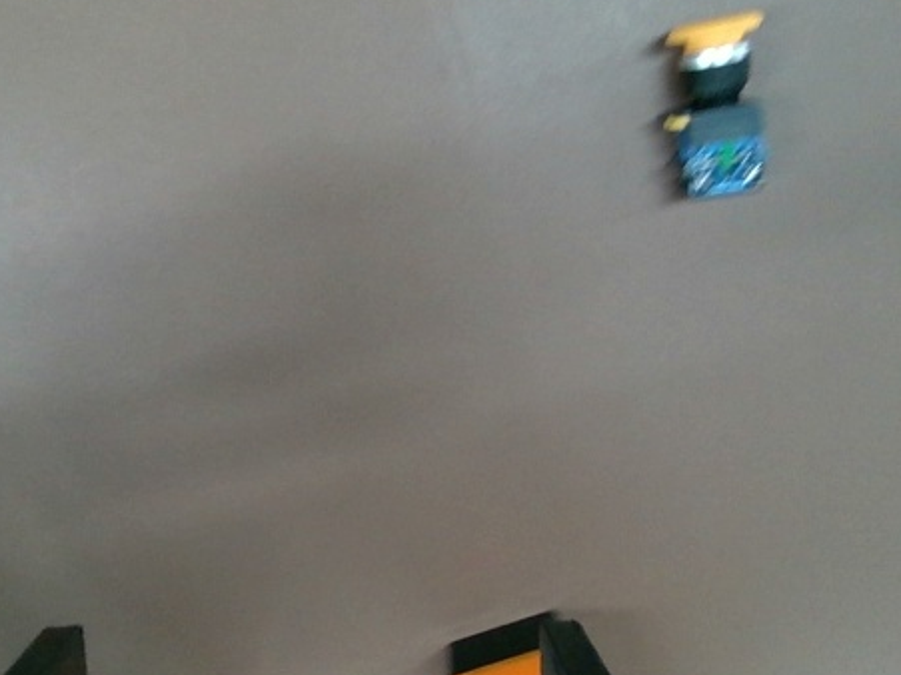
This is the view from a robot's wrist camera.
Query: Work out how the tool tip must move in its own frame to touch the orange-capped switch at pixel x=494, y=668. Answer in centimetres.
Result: right 8.8 centimetres / down 15.2 centimetres / forward 26.6 centimetres
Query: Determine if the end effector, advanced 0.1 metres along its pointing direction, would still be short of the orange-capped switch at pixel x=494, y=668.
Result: yep
